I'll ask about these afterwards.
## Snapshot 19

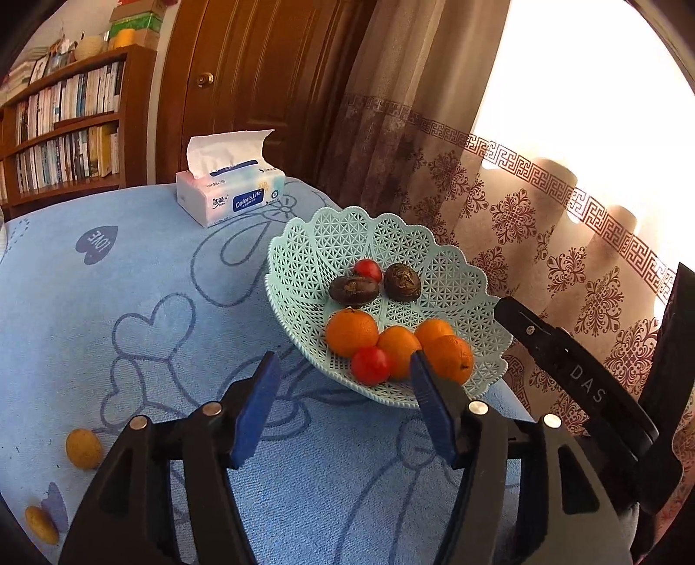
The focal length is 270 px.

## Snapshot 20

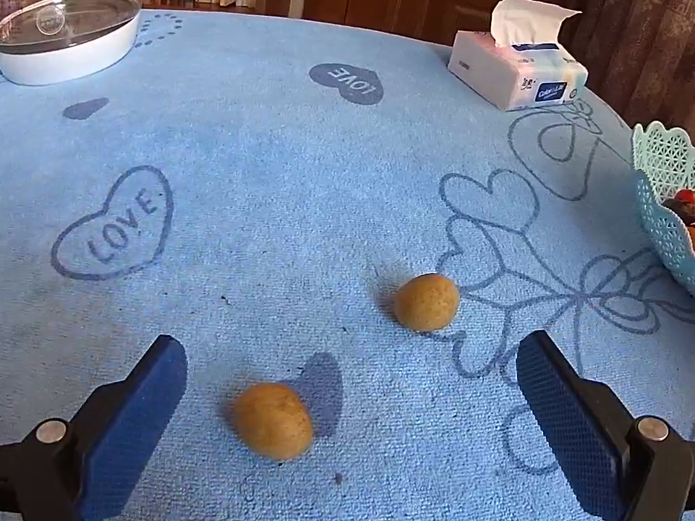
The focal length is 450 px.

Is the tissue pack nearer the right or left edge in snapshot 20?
right
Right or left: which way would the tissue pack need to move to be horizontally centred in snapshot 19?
right
